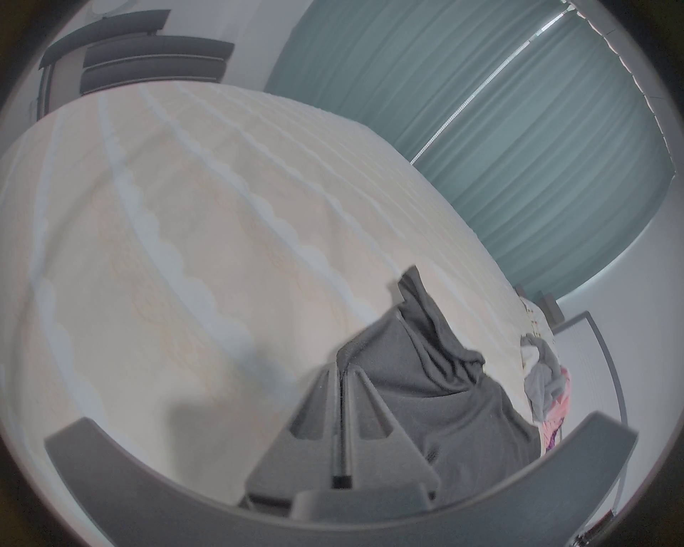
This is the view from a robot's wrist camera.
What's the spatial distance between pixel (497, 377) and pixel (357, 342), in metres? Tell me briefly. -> distance from pixel (497, 377) to pixel (357, 342) is roughly 0.277 m
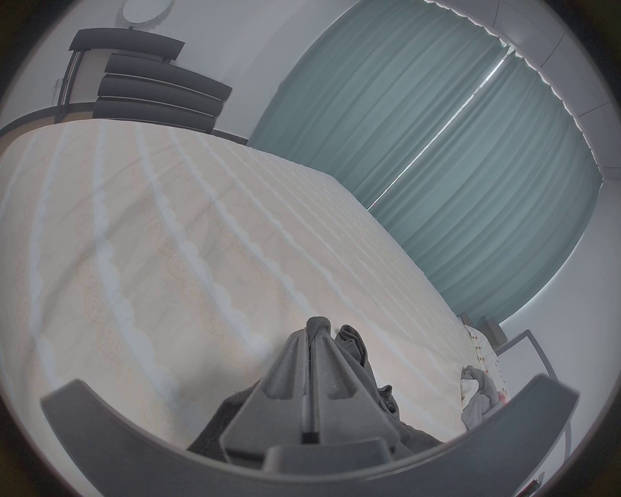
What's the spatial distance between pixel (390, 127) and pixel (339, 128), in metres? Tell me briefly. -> distance from pixel (390, 127) to pixel (339, 128) is roughly 0.446 m
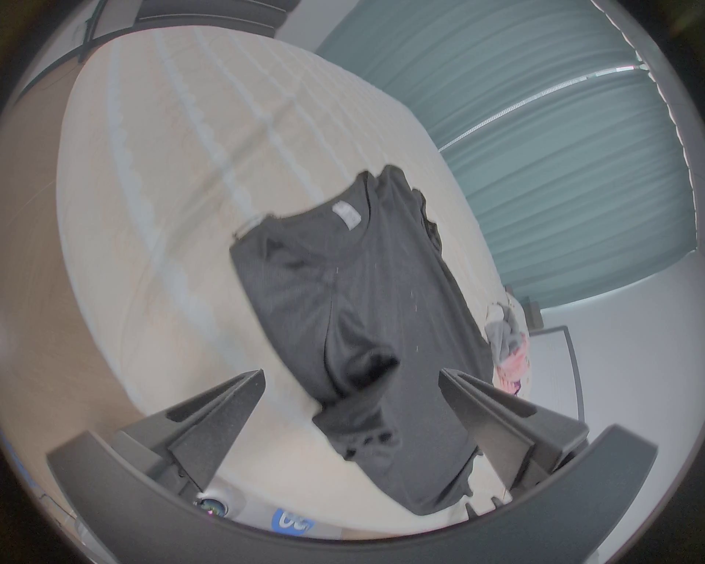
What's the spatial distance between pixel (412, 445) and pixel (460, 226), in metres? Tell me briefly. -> distance from pixel (412, 445) to pixel (460, 226) is roughly 0.668 m
